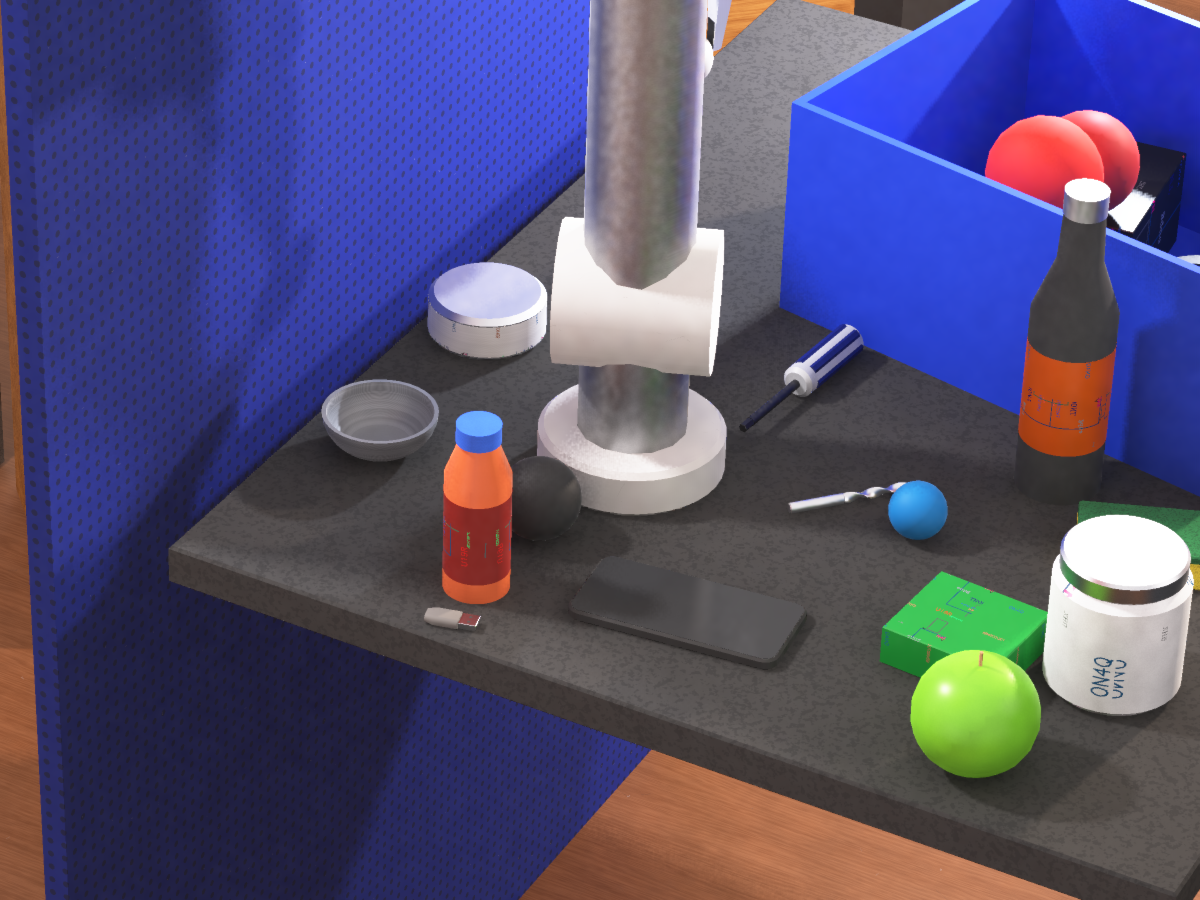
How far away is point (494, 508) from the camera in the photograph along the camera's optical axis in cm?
288.3

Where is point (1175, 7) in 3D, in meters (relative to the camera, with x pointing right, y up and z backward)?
(0.696, 0.535, -5.392)

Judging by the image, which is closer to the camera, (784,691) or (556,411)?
(784,691)

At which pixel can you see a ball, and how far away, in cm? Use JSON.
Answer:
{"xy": [917, 510], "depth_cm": 297.2}

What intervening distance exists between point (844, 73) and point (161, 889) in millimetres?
786

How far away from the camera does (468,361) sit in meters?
3.168

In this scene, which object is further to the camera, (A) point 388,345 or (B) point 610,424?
(A) point 388,345

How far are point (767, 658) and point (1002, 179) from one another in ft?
1.436

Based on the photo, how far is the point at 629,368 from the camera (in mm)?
2974

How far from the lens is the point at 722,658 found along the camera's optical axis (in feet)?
9.437

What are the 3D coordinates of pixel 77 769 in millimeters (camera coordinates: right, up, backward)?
(-367, -224, -3130)

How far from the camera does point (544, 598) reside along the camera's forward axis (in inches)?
115.31

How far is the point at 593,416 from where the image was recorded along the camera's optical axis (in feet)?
9.875

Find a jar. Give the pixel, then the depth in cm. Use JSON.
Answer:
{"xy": [1118, 615], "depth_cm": 279.0}

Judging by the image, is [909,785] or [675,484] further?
[675,484]

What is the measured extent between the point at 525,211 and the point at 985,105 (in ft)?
1.313

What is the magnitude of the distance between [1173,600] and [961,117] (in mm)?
637

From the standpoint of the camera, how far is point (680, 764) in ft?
13.497

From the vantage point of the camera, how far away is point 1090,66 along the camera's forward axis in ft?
10.966
